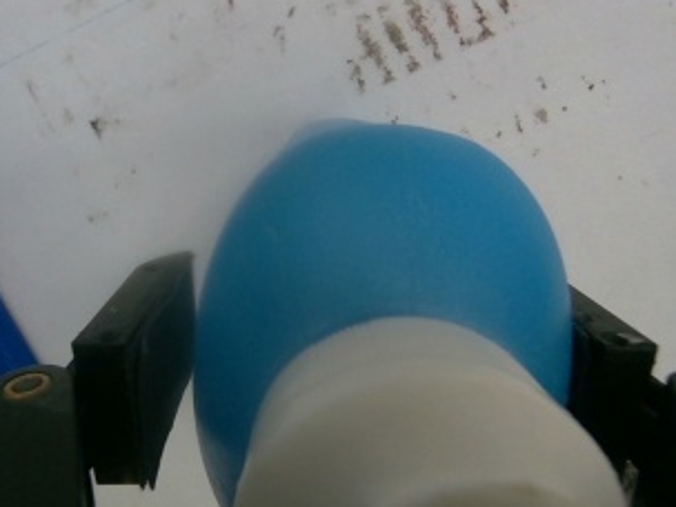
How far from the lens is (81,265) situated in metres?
0.22

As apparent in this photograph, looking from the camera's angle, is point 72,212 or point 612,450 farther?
point 72,212

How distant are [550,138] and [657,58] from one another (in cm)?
5.2

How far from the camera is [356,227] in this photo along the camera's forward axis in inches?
2.92

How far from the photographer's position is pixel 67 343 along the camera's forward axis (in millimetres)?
230

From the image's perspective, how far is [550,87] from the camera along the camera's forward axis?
21.7cm

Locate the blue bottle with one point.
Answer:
[383,276]

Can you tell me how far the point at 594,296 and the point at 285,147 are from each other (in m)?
0.16

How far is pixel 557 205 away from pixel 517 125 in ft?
0.14

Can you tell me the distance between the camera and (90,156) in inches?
8.24

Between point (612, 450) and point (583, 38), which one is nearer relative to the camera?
point (612, 450)

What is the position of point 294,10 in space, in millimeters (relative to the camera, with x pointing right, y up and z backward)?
(-19, 102, -201)

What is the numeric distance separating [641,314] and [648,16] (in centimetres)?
13.3

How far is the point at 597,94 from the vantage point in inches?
8.62

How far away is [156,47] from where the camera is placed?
0.20 metres

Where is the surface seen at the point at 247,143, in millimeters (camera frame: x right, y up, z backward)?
(-41, 49, -213)

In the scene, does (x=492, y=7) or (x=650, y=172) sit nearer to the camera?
(x=492, y=7)

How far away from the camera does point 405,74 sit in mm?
211
